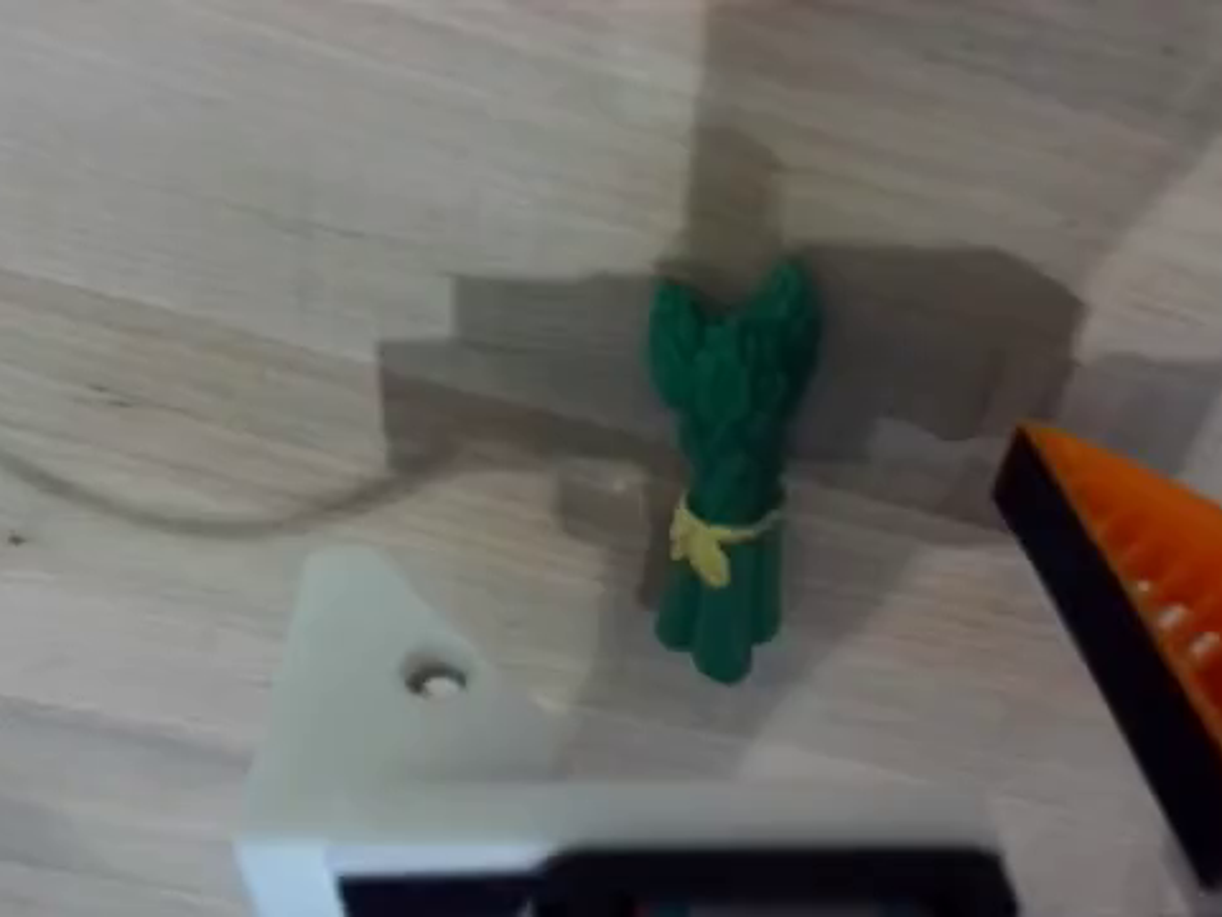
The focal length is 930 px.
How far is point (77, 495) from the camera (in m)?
0.21
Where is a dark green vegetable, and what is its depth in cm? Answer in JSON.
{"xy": [729, 472], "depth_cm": 18.8}
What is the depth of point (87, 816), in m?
0.27
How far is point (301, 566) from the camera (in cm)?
22.3
